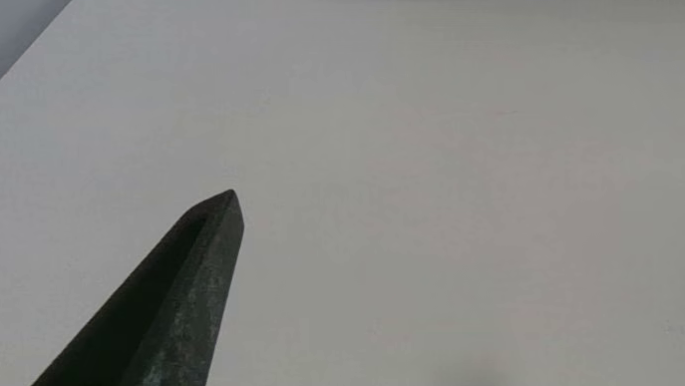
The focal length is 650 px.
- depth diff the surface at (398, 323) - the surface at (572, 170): -49 mm.
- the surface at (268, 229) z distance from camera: 269 mm.
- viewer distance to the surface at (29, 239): 282 mm.
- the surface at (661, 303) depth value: 215 mm.
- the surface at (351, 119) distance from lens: 322 mm.
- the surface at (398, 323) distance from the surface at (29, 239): 161 mm.
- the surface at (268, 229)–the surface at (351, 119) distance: 82 mm.
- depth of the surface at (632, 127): 291 mm.
